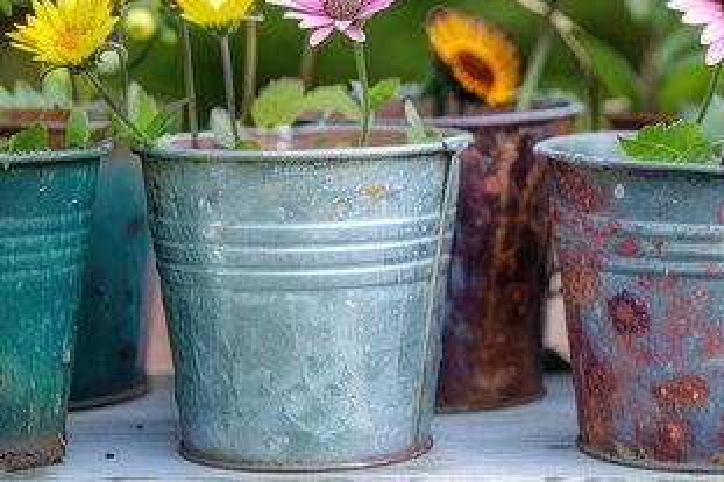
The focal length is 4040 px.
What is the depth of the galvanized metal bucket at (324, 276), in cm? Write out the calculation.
Edges: (302, 125), (302, 471)
True span ≈ 13.4 cm
Span in the image = 471 − 125 = 346 px
Depth = focal length × true span ÷ span in the image = 4040 × 13.4 ÷ 346 = 156.5 cm
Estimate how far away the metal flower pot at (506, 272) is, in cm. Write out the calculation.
Edges: (506, 109), (512, 405)
True span ≈ 12.5 cm
Span in the image = √((512 − 506)² + (405 − 109)²) = 296 px
Depth = focal length × true span ÷ span in the image = 4040 × 12.5 ÷ 296 = 170.6 cm
